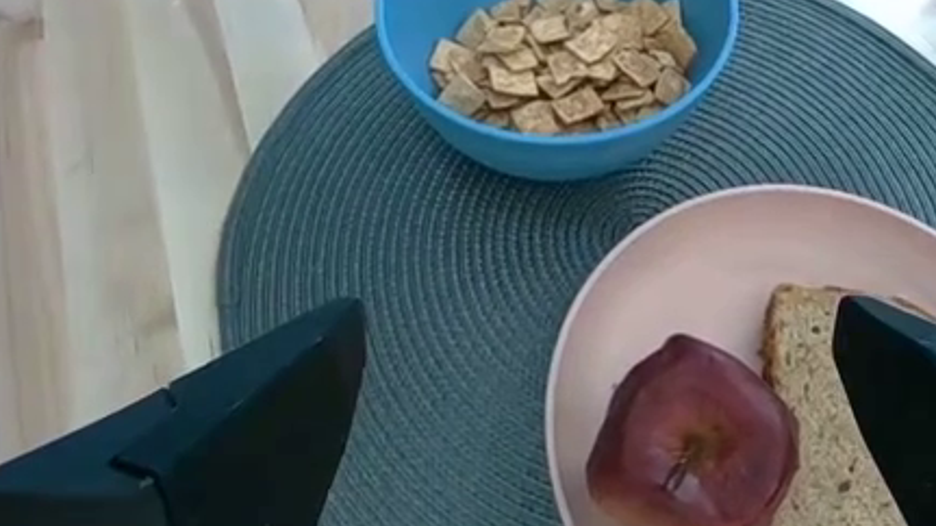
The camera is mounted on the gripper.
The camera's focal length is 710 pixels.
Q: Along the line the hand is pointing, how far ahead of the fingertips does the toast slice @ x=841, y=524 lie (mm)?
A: Around 93 millimetres forward.
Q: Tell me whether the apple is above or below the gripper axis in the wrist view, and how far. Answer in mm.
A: Should be 75 millimetres down.
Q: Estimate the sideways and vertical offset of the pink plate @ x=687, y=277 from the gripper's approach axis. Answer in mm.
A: It's 45 millimetres right and 72 millimetres down in the gripper's frame.
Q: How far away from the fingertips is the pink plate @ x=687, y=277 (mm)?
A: It measures 194 millimetres.
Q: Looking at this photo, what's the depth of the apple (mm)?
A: About 199 millimetres from the camera.
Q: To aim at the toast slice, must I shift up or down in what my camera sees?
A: Needs to go down.
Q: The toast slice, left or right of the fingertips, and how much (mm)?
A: Best guess: 88 millimetres right.
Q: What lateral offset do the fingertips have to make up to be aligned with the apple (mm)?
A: 29 millimetres right to line up with the apple.
